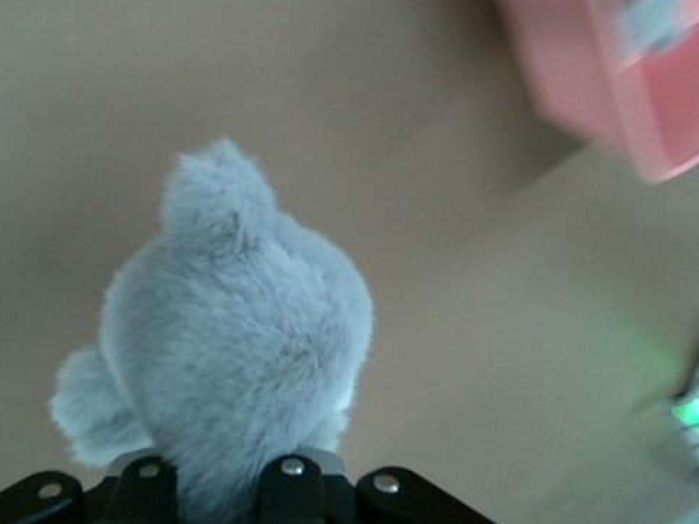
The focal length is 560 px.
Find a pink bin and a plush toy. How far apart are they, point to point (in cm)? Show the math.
Pink bin: pixel (655, 106), depth ≈ 33.6 cm
Plush toy: pixel (224, 362), depth ≈ 11.5 cm
Gap across the image ≈ 26.4 cm
Depth gap = 33.6 − 11.5 = 22.1 cm
Straight-line distance = √(gap across the image² + depth gap²) = √(26.4² + 22.1²) = 34.4 cm
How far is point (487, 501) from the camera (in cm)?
53.8
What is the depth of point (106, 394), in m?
0.127
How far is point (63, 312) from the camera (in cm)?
36.9
